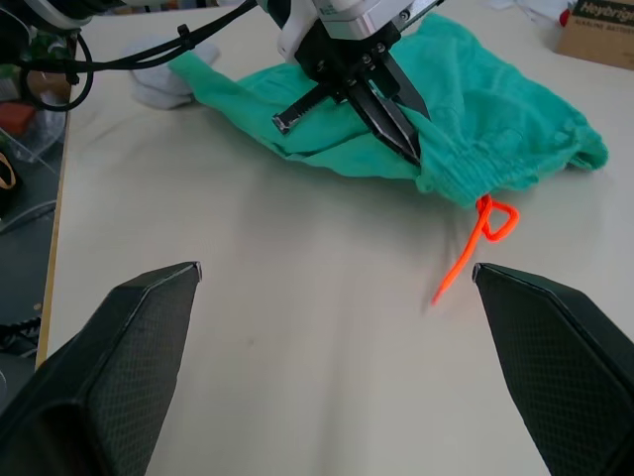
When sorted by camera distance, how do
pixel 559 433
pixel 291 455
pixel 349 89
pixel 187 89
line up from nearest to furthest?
pixel 559 433 → pixel 291 455 → pixel 349 89 → pixel 187 89

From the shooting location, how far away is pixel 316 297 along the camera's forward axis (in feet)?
0.731

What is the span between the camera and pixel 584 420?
6.2cm

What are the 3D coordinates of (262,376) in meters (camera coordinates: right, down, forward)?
(-0.027, 0.071, 0.192)

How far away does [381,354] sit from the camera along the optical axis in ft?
0.648

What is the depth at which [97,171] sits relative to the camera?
1.065 ft

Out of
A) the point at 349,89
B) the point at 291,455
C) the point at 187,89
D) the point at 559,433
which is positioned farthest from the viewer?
the point at 187,89

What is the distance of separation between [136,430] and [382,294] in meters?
0.172

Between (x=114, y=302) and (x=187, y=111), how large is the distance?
34.9cm

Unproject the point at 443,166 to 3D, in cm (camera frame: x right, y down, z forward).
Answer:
(7.5, -4.1, 23.0)

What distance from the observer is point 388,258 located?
23.8 cm

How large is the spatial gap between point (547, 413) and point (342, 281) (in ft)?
0.530

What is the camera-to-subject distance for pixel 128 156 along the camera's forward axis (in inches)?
13.25

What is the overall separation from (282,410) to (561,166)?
0.240 m

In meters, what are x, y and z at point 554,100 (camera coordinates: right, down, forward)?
(0.186, -0.105, 0.299)

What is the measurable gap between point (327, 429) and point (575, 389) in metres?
0.133

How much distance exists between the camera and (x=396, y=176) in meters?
0.256

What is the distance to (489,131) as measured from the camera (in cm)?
26.9

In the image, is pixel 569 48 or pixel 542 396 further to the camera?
pixel 569 48

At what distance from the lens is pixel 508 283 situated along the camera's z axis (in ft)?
0.284

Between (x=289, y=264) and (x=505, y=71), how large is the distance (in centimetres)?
24.3

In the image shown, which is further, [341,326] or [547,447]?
[341,326]

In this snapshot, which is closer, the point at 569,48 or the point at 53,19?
the point at 53,19
